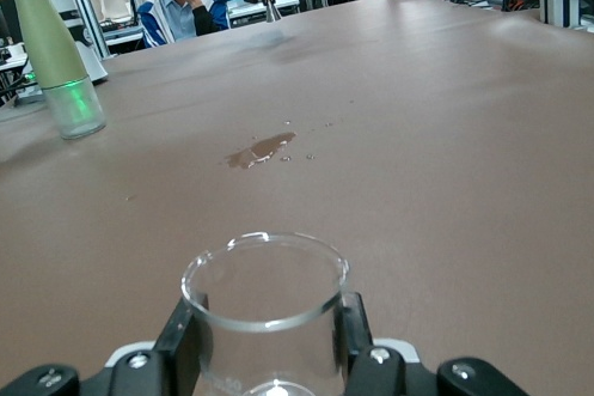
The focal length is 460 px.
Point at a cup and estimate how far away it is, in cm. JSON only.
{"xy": [264, 296], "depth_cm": 16.3}
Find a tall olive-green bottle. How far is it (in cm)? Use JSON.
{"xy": [65, 83], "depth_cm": 69.0}
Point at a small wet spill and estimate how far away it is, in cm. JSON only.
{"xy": [261, 150], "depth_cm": 50.1}
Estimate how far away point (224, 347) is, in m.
0.132
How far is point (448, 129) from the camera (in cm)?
44.5
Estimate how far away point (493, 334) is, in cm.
21.2
